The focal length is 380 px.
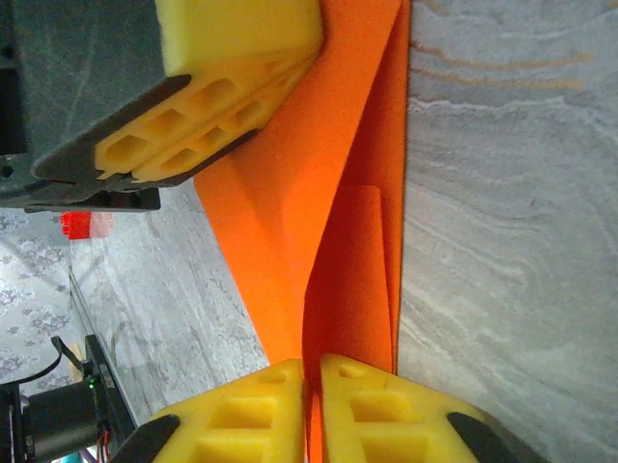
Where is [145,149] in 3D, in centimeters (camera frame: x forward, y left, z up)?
(8.9, 3.9, 2.0)

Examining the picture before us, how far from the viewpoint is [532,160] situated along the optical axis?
0.06 meters

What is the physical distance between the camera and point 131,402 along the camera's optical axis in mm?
315

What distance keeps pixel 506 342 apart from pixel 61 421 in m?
0.40

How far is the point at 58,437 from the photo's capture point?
0.33 metres

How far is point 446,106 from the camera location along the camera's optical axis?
0.230 ft

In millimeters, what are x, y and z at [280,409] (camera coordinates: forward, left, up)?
(67, 5, -32)

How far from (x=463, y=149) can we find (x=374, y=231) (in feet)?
0.08

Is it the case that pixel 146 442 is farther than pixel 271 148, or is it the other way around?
pixel 271 148

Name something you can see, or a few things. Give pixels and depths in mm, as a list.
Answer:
- paper [328, 192]: 93 mm

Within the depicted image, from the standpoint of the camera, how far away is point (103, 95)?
70mm

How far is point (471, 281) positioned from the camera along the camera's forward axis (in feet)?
0.23

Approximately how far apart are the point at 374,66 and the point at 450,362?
0.06 metres

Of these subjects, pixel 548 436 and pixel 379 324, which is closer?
pixel 548 436

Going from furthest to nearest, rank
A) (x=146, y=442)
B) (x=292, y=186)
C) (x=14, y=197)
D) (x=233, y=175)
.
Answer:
(x=233, y=175) > (x=292, y=186) > (x=14, y=197) > (x=146, y=442)

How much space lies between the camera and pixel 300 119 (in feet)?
0.32

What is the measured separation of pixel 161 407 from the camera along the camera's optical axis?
0.787 feet
